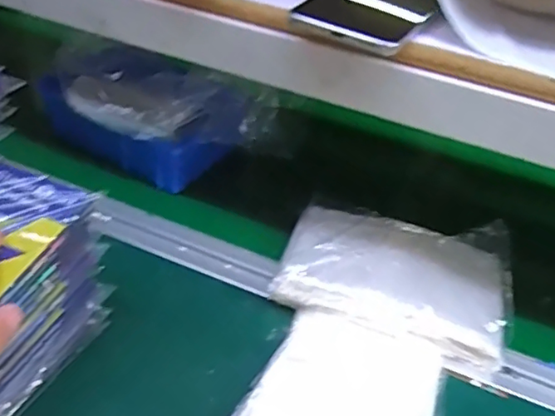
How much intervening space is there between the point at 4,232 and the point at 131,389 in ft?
0.46

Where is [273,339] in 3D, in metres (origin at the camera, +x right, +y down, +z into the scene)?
(-0.003, 0.104, 0.458)

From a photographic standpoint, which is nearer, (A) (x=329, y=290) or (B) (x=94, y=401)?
(B) (x=94, y=401)

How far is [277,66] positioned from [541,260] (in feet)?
1.98

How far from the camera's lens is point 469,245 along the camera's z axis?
511 millimetres

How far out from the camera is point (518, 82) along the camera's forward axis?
0.35m

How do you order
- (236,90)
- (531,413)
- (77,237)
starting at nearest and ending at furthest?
(77,237) < (531,413) < (236,90)

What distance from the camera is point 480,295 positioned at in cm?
46.8

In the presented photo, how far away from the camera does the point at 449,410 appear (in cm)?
41.8

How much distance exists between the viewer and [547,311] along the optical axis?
33.85 inches

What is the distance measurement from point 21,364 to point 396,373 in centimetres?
26.7

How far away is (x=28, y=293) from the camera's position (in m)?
0.35

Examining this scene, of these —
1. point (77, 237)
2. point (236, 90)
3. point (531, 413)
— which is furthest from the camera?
point (236, 90)

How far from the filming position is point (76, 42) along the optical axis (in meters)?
0.52

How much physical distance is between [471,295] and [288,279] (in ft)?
0.49

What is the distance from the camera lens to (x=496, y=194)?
0.82 m

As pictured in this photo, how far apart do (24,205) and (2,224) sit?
0.067 feet

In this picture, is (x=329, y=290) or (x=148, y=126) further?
(x=148, y=126)

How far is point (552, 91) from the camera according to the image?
0.34 meters

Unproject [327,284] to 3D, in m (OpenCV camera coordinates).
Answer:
(0.040, 0.061, 0.458)

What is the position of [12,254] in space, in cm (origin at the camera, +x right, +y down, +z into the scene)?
(-16.1, 2.8, 34.9)

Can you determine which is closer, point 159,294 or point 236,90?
point 159,294

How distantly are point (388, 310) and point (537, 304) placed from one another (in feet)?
1.67
